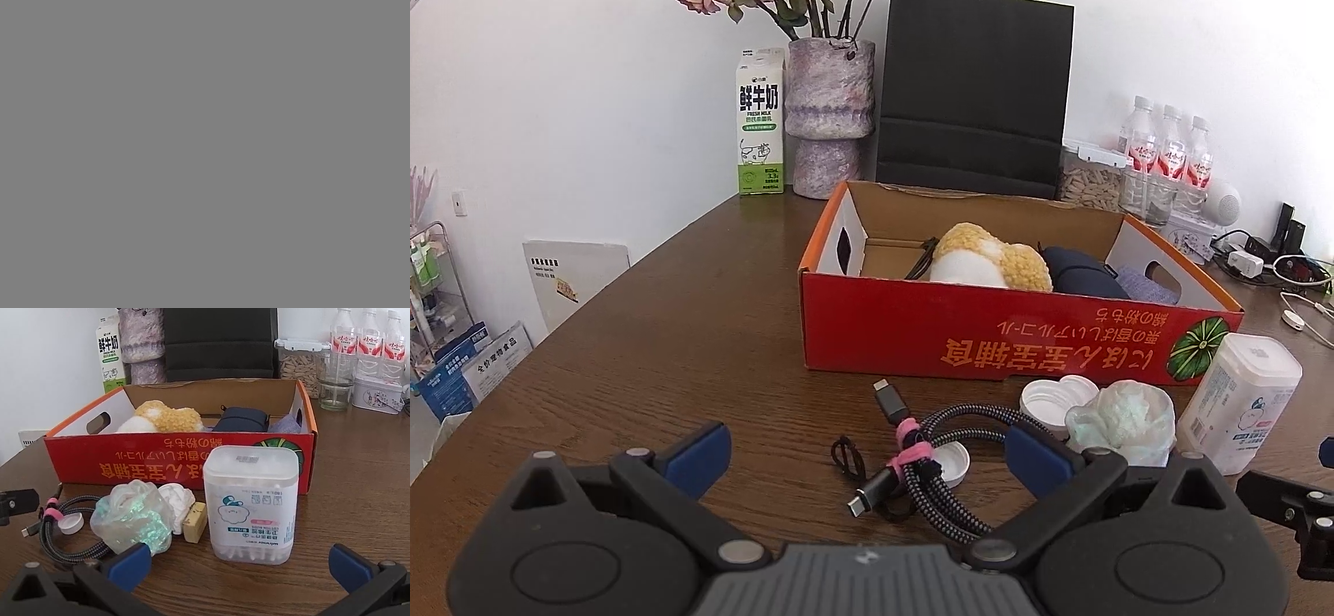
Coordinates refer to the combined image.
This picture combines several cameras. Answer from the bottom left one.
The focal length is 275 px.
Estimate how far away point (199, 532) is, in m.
0.231
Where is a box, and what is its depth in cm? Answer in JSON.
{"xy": [181, 462], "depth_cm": 27.6}
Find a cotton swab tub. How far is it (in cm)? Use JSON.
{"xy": [250, 504], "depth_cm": 17.8}
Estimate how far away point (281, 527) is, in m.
0.187
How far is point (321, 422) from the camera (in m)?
0.459
